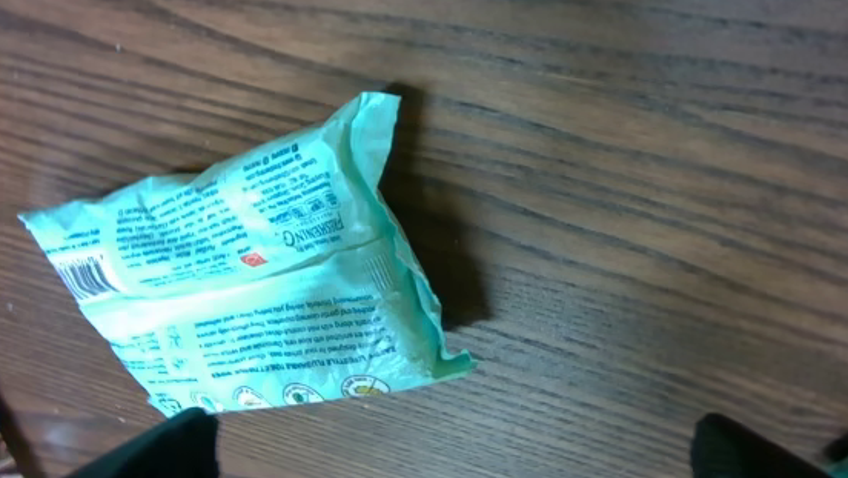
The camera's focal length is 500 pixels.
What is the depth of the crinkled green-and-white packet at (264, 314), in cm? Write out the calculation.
Real size: about 6.7 cm
Edges: (212, 166), (296, 403)
Apparent size = sqrt((296 - 212)^2 + (403 - 166)^2) = 251 px
Distance from the camera = focal length * real size / apparent size = 500 * 6.7 / 251 = 13.3 cm
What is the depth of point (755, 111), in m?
0.112
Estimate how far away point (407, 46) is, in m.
0.121
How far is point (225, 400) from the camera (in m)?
0.147
